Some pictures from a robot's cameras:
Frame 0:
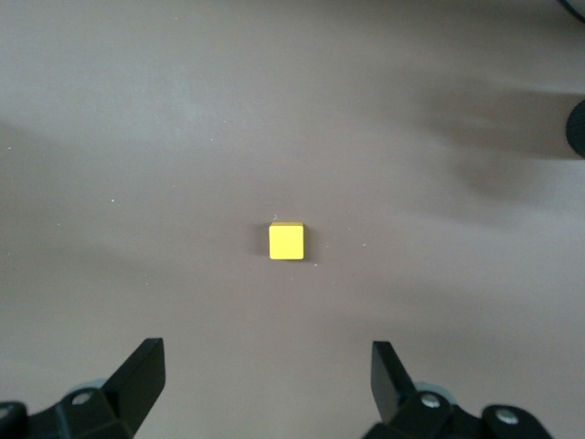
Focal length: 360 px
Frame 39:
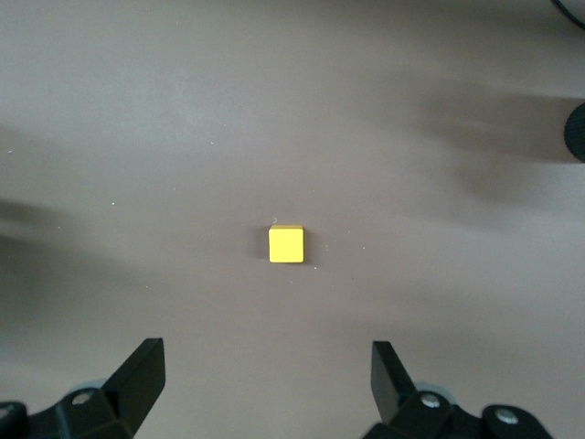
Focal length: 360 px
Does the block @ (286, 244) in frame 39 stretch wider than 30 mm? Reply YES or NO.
YES
